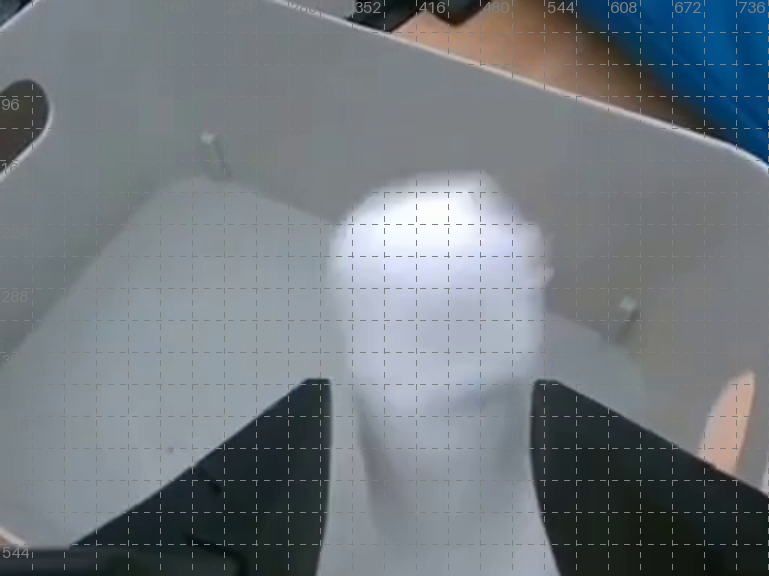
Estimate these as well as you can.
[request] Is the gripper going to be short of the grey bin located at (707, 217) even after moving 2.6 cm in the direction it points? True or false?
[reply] true
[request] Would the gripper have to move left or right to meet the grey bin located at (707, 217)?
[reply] right
